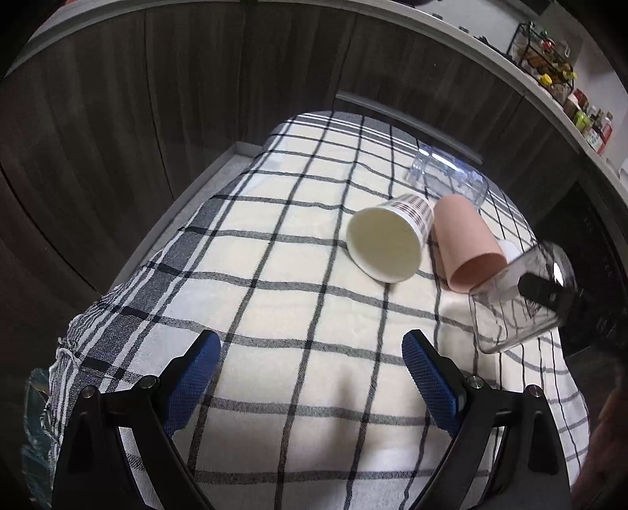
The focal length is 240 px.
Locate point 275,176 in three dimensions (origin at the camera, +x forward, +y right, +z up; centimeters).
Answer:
(27.8, -4.3, 11.1)

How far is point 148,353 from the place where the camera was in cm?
12.7

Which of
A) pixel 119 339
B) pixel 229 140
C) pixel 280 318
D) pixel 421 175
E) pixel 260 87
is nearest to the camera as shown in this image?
pixel 119 339

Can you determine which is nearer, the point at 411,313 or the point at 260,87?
the point at 411,313

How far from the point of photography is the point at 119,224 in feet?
1.595

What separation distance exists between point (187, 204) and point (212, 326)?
80.1 cm

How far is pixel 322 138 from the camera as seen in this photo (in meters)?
0.351

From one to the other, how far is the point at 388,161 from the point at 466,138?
0.578 meters

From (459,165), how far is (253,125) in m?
0.871

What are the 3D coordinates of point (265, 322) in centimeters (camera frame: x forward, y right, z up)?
(18.4, -3.5, -4.3)

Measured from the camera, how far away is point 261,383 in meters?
0.157

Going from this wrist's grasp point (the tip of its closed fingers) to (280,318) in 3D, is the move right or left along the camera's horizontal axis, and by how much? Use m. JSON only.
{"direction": "left", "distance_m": 0.024}

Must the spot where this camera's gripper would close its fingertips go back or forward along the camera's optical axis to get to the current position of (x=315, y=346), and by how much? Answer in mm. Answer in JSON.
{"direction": "forward", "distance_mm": 51}

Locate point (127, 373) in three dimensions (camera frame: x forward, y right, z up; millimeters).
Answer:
(112, -120, -69)

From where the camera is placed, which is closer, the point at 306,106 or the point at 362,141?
the point at 362,141

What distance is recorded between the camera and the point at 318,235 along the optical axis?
24.0cm

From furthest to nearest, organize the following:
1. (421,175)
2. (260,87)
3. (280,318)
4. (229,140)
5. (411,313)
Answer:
1. (229,140)
2. (260,87)
3. (421,175)
4. (411,313)
5. (280,318)

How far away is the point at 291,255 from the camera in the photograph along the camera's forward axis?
0.222 meters

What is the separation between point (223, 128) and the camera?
2.589 ft

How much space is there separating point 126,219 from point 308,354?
0.632 meters

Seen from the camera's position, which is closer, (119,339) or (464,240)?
(119,339)

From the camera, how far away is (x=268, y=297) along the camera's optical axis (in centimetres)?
19.6

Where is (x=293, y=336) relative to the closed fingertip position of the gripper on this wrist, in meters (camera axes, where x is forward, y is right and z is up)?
(0.052, -0.014, -0.019)

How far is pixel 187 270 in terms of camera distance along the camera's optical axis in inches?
7.30

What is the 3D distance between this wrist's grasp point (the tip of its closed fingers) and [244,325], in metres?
0.071

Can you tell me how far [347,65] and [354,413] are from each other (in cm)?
87.7

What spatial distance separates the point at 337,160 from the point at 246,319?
25.8 cm
